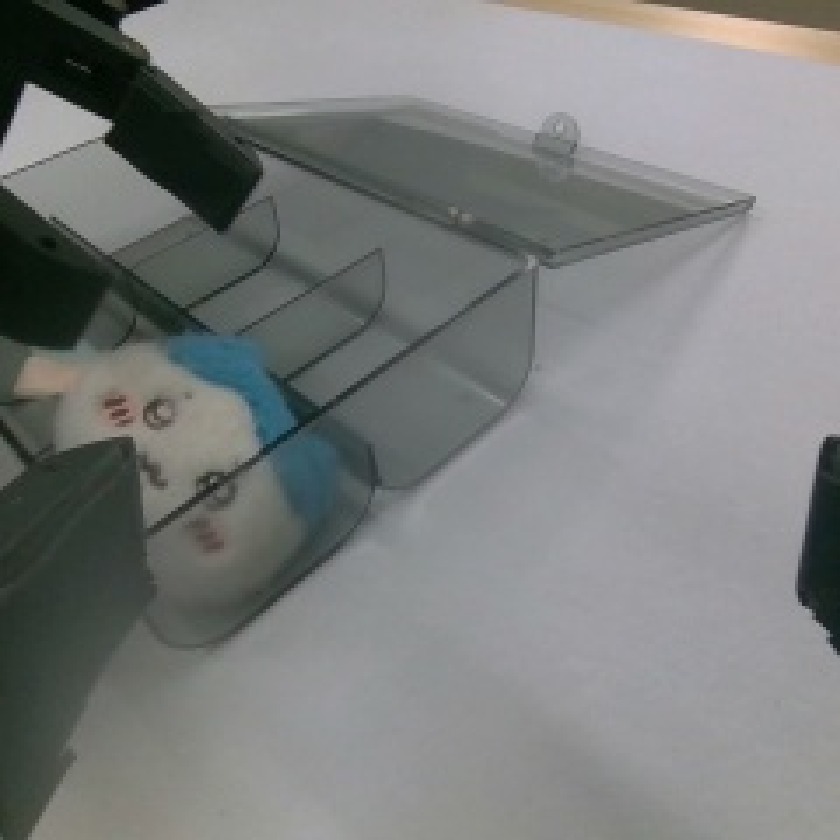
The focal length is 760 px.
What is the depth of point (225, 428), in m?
0.165
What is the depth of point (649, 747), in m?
0.145
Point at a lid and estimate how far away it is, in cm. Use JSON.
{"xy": [561, 201], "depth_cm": 29.0}
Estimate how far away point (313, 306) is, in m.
0.255
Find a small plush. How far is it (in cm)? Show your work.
Pixel: (180, 393)
Edges: (125, 348), (279, 569)
Span in pixels = √((279 − 125)² + (569 − 348)²) = 269 px
Real span ≈ 6.2 cm
Depth = focal length × real span / span in pixels = 760 × 6.2 / 269 = 17.5 cm
